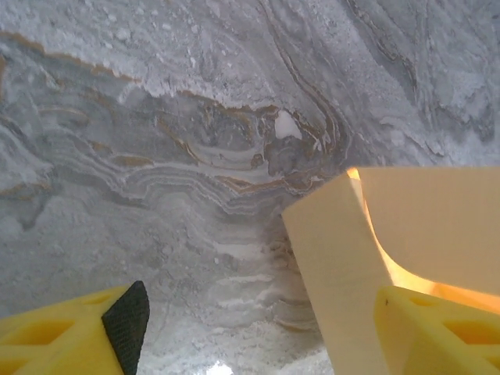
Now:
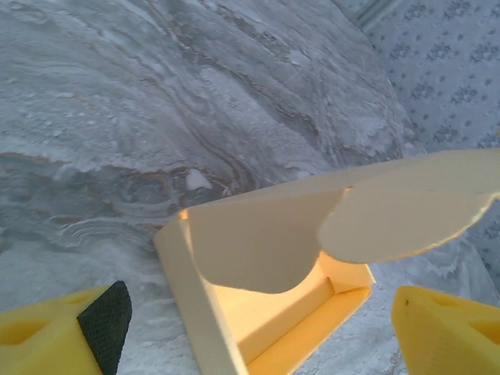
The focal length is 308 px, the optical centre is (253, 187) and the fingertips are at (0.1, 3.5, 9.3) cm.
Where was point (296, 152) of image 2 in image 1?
[392, 106]
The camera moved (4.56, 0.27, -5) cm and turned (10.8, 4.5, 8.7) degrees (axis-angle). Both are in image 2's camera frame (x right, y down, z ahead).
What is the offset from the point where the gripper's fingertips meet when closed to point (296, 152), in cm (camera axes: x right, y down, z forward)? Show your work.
Match in image 1: (392, 106)
Lens distortion: small
Corrected for the turn = (392, 106) rotated by (-10.8, -4.5, -8.7) degrees = (351, 150)
Disparity in x = 351 - 296 = 55 px
Pixels from centre = 351 - 253 = 98 px
Depth = (focal length × move right - pixels from centre × move ahead) / disparity = (308 × 4.56 - 98 × (-5)) / 55 = (1404.48 - (-490)) / 55 = 1894.48 / 55 = 34.4 cm
Right of the camera = (x - centre x) × depth / focal length = (296 - 253) × 34.4 / 308 = 4.8 cm
Down from the camera = (y - centre y) × depth / focal length = (152 - 187) × 34.4 / 308 = -3.9 cm
From the fingertips = (right, down, depth) - fingertips = (4.8, -3.9, 34.4) - (0.1, 3.5, 9.3) = (4.7, -7.4, 25.1) cm
Would closing now pinch that exact spot? no
